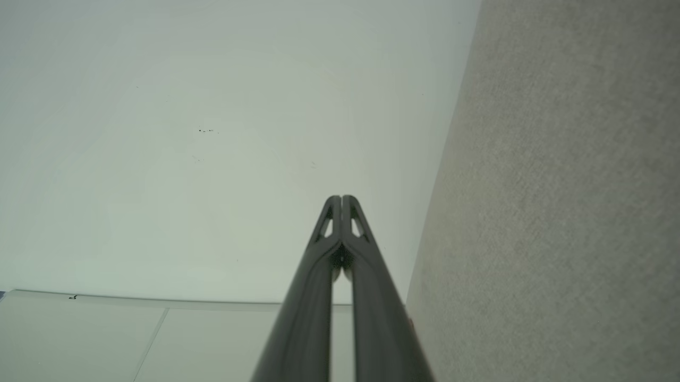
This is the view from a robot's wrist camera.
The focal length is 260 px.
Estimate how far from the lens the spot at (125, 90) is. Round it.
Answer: about 21 inches
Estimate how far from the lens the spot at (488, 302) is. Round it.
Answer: about 10 inches
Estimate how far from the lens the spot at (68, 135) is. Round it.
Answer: about 23 inches
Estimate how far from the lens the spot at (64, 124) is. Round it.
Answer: about 23 inches
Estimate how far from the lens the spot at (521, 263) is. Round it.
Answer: about 8 inches
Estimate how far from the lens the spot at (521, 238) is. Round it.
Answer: about 8 inches
